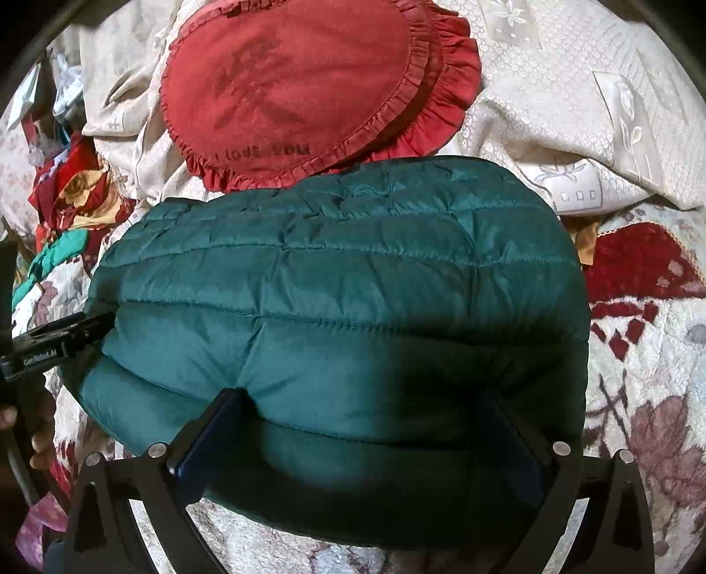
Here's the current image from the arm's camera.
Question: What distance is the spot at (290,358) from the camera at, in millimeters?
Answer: 103 mm

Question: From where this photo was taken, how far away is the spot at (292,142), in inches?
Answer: 10.4 in

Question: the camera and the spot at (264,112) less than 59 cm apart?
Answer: Yes

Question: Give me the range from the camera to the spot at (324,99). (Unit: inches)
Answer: 8.9 in

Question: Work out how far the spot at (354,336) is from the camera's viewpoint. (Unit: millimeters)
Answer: 103 mm

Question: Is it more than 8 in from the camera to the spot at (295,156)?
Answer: Yes

